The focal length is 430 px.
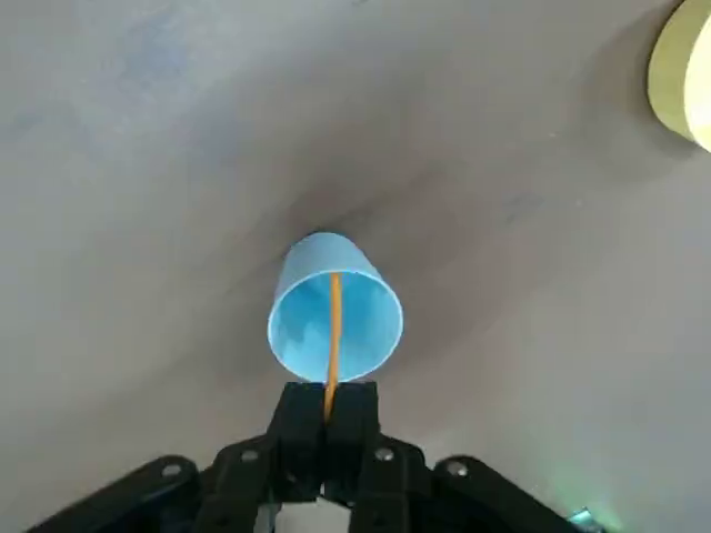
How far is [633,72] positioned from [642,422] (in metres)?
0.362

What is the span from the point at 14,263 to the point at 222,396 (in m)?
0.171

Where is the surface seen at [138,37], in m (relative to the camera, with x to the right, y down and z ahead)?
(-0.121, -0.128, 0.233)

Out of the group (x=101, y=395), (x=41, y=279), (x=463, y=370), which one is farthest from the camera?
(x=463, y=370)

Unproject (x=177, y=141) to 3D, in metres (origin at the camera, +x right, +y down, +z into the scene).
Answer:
(-0.110, -0.079, 0.259)

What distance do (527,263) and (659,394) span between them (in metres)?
0.244

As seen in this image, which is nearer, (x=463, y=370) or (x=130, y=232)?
(x=130, y=232)

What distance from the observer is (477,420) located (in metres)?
0.412

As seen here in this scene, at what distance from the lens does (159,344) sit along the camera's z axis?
1.042ft

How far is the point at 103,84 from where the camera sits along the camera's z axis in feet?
0.787

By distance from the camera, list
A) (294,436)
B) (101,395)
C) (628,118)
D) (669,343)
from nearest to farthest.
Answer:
1. (294,436)
2. (628,118)
3. (101,395)
4. (669,343)

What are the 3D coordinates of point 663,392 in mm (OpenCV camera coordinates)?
(317, 126, 442)

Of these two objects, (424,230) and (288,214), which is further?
(424,230)

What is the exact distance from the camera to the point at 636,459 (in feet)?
1.593

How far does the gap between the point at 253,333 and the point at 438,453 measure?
22.8 centimetres

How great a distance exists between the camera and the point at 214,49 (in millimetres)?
242

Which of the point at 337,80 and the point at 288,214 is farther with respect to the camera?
the point at 288,214

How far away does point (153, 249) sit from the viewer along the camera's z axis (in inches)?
11.25

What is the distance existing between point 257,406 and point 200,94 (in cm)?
24.3

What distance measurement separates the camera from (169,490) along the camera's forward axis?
0.089 metres

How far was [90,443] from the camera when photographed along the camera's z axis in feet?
1.138

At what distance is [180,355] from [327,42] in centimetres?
24.2

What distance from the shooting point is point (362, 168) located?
0.286m
